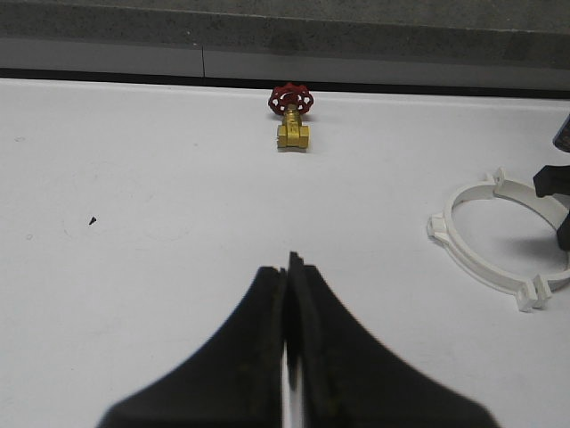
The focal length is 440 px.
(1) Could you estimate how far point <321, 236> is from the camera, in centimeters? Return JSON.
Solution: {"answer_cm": 40.5}
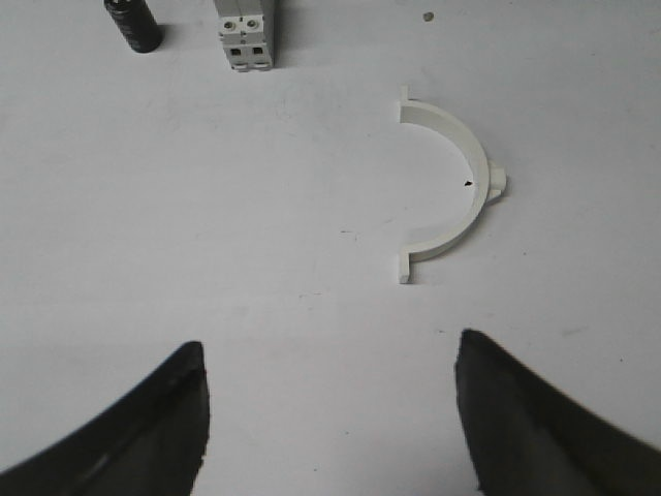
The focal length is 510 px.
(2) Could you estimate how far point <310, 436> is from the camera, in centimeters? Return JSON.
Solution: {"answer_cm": 31.7}
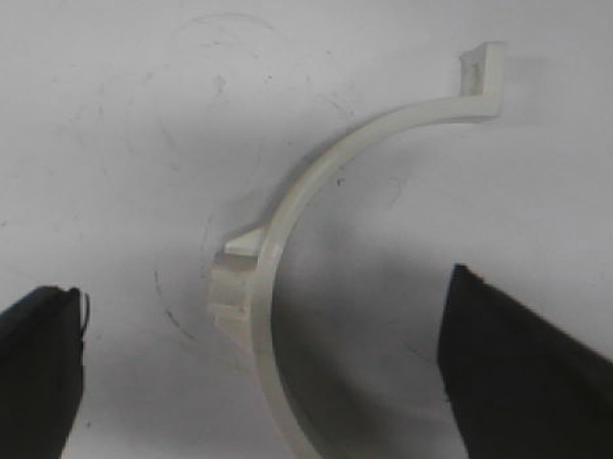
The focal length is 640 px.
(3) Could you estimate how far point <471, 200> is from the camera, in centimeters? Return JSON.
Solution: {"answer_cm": 19.9}
